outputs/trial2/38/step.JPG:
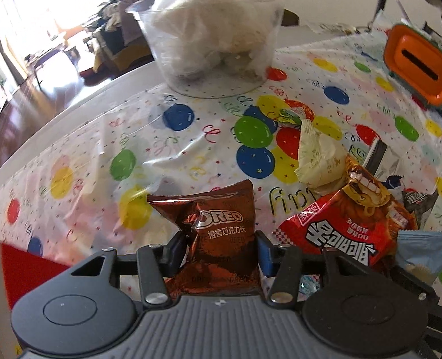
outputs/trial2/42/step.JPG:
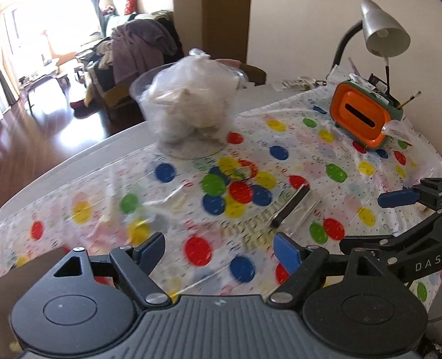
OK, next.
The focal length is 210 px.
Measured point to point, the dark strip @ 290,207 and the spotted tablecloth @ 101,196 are 359 millimetres apart.
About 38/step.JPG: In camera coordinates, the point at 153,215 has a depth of 208 millimetres.
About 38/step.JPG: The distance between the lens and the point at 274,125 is 259 millimetres.
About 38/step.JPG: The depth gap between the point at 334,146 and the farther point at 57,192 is 58 millimetres.
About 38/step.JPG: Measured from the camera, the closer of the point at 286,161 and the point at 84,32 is the point at 286,161.
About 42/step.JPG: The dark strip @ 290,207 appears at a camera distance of 351 millimetres.
